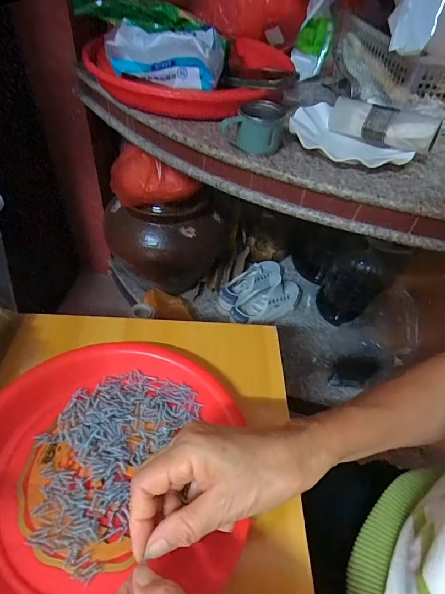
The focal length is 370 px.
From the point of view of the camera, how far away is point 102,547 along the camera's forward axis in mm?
275

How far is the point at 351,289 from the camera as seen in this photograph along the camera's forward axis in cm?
93.2

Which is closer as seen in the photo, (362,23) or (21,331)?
(21,331)

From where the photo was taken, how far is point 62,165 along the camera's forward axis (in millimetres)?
924

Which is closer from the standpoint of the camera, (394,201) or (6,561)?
(6,561)

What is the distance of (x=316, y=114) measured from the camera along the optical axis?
1.923 feet

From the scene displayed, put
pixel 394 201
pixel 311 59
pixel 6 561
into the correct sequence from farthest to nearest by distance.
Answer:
pixel 311 59, pixel 394 201, pixel 6 561

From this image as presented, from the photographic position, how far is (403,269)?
0.824 metres

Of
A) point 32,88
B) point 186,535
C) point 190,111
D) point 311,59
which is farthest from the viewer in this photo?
point 32,88

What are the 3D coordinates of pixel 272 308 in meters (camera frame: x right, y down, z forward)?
(0.130, 0.029, 0.958)

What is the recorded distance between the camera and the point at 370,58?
0.632 m

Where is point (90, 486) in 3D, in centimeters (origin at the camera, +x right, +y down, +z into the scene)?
(-10.7, 15.2, 29.9)

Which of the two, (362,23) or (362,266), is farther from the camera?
(362,266)

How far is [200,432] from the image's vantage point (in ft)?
0.815

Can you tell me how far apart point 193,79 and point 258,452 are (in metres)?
0.525

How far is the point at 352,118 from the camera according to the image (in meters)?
0.560

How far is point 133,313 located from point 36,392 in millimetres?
451

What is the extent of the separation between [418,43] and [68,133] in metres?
0.718

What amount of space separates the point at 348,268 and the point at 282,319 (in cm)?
21.3

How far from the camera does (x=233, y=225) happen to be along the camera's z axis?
1016mm

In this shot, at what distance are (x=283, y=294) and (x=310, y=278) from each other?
0.197m

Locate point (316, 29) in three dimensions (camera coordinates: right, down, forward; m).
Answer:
(0.165, -0.466, 0.648)

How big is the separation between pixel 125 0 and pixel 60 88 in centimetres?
24.8
